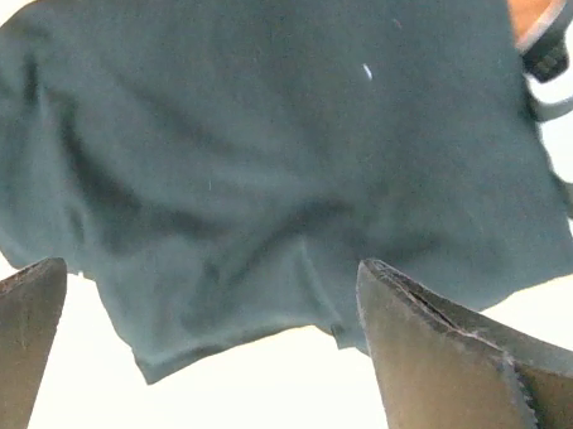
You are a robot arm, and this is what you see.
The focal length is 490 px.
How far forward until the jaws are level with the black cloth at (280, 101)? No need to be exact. About 7 centimeters
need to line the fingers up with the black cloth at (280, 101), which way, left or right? Right
